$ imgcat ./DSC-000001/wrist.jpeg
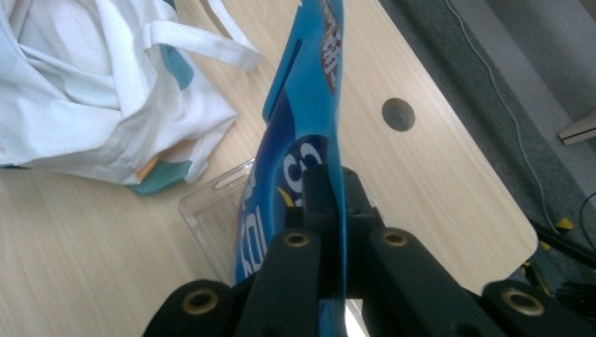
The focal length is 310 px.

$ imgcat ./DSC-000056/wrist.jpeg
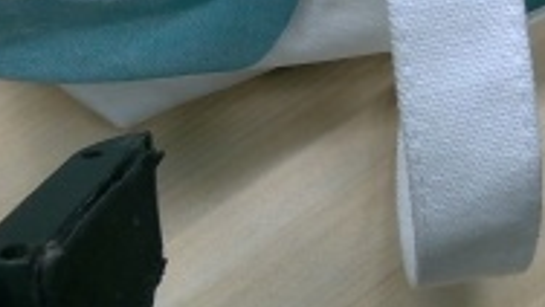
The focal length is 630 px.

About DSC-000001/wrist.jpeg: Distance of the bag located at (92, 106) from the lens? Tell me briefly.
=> Depth: 30.2cm.
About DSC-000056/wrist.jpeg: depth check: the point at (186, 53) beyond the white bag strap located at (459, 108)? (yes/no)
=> Yes.
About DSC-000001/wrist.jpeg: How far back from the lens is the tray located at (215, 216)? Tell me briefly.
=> I'd say 32.5cm.
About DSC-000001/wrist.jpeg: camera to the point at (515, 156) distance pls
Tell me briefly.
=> Maybe 126.6cm.
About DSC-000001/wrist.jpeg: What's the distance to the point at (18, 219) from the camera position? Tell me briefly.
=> The point at (18, 219) sits about 28.6cm away.
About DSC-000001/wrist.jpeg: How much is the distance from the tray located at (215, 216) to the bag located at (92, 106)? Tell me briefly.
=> Estimated: 16.5cm.
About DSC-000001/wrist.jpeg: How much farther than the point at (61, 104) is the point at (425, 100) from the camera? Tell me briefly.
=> My estimate is 13.0cm.
